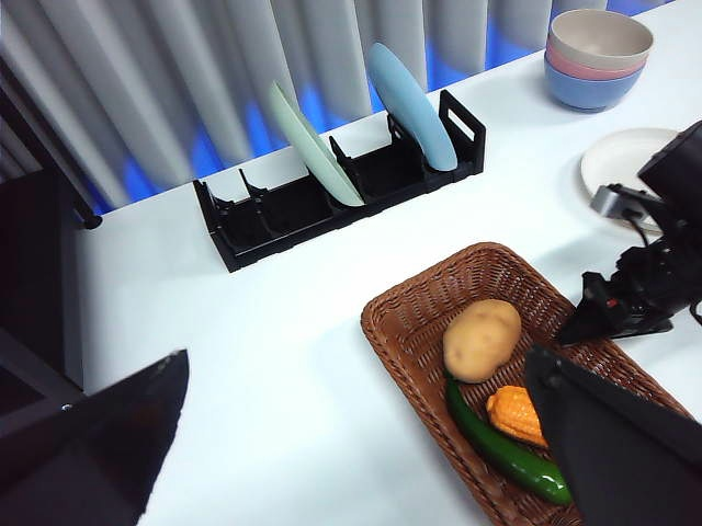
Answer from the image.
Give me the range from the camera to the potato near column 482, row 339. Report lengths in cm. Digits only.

51.4

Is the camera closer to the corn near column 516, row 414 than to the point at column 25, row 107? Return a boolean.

True

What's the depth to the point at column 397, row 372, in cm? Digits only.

50.4

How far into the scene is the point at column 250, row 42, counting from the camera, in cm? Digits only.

74.4

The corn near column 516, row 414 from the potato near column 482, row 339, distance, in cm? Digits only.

8.3

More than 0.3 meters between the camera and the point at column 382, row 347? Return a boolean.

True

